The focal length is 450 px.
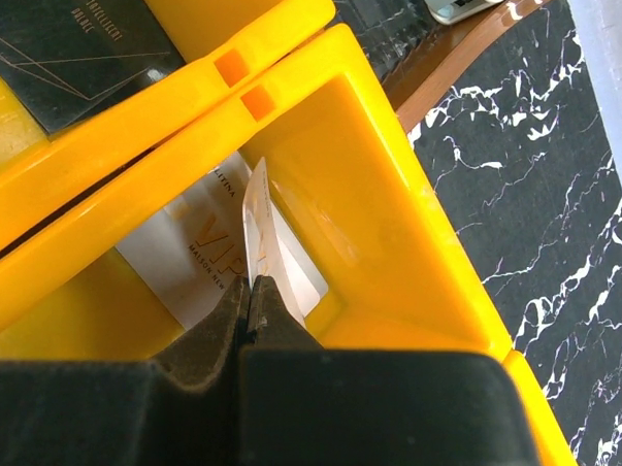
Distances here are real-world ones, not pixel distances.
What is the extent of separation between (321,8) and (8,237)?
8.8cm

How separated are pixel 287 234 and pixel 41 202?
0.121 metres

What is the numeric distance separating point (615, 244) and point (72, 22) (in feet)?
1.241

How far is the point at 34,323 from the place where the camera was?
14.1 centimetres

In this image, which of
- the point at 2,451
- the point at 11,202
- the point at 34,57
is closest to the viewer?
the point at 2,451

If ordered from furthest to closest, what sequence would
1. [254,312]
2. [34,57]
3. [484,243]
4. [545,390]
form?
[545,390] > [484,243] > [34,57] > [254,312]

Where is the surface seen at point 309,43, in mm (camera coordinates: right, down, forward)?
(0, -47, 110)

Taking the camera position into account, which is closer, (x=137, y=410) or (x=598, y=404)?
(x=137, y=410)

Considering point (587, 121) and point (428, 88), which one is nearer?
point (428, 88)

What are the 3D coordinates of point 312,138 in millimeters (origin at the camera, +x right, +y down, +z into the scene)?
(0, -29, 140)

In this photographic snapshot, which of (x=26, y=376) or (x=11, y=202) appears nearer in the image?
(x=26, y=376)

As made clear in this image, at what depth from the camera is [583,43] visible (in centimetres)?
32.1

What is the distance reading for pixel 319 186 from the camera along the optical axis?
0.515ft

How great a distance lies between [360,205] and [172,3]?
0.092 metres

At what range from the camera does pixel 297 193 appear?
17.2cm

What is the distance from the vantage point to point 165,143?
0.298 feet

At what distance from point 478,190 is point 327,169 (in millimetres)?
149

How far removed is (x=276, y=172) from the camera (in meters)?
0.173

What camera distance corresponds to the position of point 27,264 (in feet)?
0.251

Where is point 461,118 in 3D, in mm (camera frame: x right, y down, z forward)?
(83, -64, 256)

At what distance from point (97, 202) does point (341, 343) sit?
13.4 cm

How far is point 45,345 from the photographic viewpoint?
0.143m

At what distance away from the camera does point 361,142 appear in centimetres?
12.6
